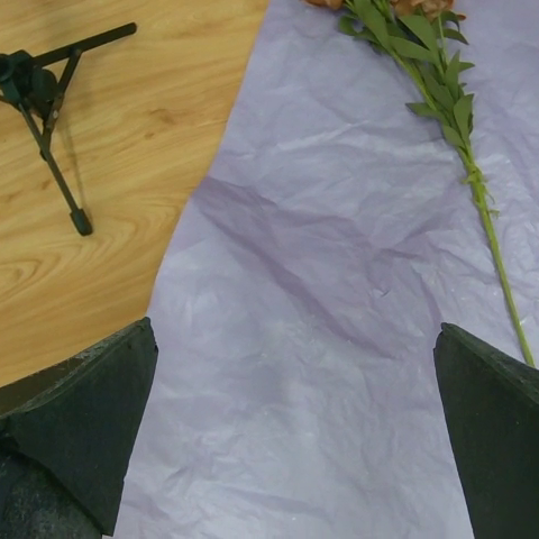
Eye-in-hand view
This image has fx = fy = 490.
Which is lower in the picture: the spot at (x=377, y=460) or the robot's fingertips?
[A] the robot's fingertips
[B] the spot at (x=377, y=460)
[B]
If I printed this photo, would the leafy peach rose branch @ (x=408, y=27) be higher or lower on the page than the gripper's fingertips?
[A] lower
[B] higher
[B]
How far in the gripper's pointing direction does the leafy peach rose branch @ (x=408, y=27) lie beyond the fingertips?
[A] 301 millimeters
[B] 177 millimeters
[A]
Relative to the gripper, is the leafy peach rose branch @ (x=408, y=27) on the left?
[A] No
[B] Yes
[A]
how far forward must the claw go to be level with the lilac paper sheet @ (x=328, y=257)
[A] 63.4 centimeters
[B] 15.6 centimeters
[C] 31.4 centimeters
[B]
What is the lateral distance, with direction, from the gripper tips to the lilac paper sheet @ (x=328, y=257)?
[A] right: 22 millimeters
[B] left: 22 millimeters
[A]
